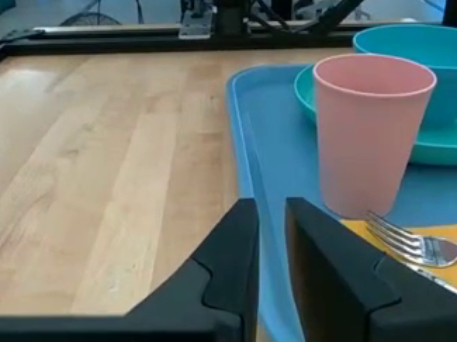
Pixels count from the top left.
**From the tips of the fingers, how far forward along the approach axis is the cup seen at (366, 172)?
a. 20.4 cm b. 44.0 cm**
a

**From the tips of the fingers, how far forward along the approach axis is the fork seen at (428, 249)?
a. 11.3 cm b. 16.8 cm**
b

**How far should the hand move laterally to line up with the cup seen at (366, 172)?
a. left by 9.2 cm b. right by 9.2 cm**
b

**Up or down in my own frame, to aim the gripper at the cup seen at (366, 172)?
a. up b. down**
b

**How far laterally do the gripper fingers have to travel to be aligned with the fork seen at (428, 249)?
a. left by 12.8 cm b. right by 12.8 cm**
b

